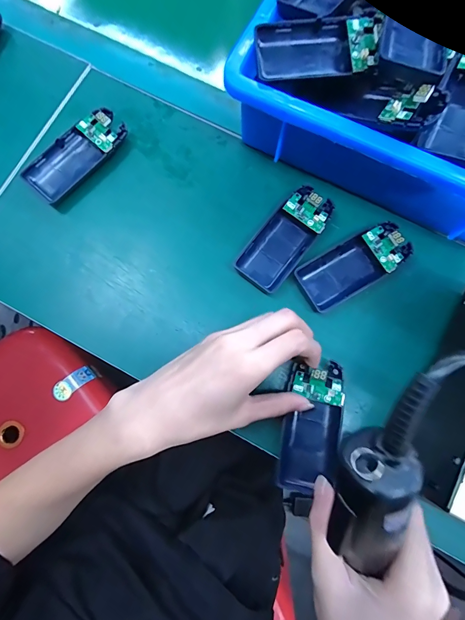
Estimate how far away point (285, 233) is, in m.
0.282
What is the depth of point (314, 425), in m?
0.256
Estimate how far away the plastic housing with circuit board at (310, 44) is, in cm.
25.2
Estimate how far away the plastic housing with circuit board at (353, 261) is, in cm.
28.7
